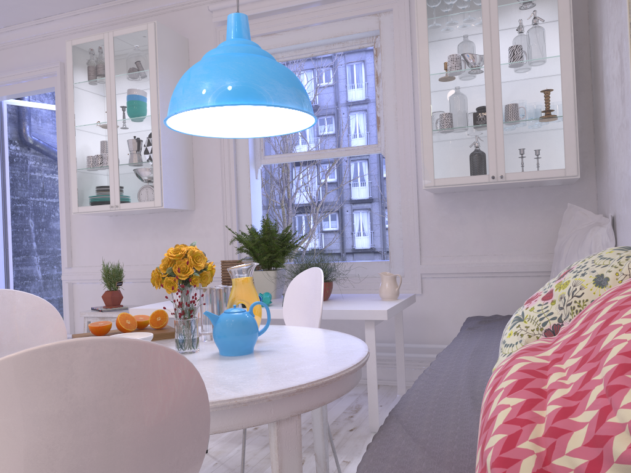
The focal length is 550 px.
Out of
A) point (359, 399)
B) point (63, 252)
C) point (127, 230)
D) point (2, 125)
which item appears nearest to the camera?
point (359, 399)

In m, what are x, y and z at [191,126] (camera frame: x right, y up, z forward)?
(-0.50, 0.44, 2.20)

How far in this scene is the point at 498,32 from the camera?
300cm

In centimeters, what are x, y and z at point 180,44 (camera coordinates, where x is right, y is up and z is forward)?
(-101, 144, 407)

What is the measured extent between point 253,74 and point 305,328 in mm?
944

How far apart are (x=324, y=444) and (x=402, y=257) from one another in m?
1.84

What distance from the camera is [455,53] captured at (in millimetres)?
3086

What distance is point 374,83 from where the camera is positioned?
3.81 metres

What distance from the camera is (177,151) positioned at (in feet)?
13.1

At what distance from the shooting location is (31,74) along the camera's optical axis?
15.5 ft

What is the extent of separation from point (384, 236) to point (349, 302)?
163 inches

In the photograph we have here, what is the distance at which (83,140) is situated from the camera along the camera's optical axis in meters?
4.04

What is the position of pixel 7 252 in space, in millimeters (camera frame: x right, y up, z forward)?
(-2916, -154, 5166)

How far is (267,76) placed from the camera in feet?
6.02

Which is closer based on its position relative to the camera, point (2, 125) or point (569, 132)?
point (569, 132)

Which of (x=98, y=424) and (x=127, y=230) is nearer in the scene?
(x=98, y=424)

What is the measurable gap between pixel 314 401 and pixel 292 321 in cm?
125

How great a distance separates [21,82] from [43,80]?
25 cm

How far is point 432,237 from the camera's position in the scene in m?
3.53

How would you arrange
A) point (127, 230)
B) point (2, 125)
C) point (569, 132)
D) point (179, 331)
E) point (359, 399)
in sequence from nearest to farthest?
point (179, 331)
point (569, 132)
point (359, 399)
point (127, 230)
point (2, 125)

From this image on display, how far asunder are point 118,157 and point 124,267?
3.11 feet

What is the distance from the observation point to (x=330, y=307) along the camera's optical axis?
9.20 ft

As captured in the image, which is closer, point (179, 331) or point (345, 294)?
point (179, 331)
